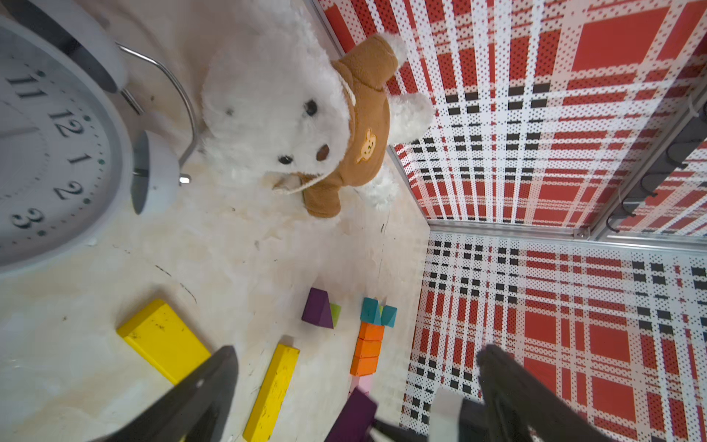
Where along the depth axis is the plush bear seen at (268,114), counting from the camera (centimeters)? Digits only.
17.9

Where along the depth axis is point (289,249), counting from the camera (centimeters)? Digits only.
30.6

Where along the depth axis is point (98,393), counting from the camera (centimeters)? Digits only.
16.6

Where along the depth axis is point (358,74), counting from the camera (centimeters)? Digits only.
25.5

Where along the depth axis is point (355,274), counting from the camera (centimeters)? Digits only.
44.7

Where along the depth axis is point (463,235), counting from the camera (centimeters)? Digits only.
87.3

